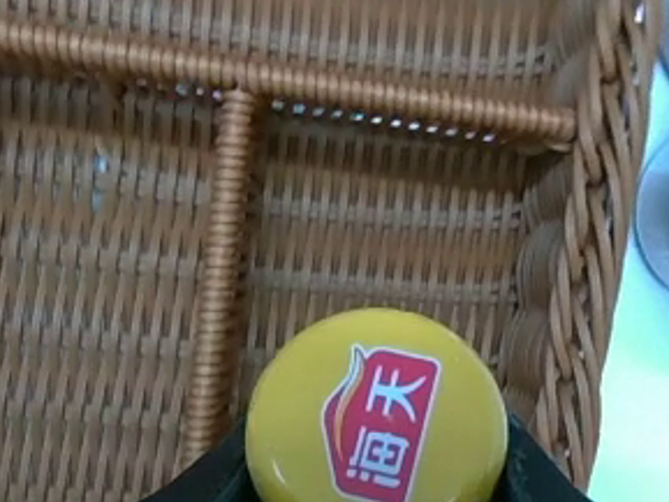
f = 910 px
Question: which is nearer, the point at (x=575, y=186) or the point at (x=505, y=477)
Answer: point at (x=505, y=477)

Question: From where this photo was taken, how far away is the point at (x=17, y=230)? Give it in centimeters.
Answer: 29

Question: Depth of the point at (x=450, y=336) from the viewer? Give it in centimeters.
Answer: 12

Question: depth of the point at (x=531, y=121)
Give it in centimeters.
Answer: 23

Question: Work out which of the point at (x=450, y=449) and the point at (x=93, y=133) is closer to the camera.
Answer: point at (x=450, y=449)

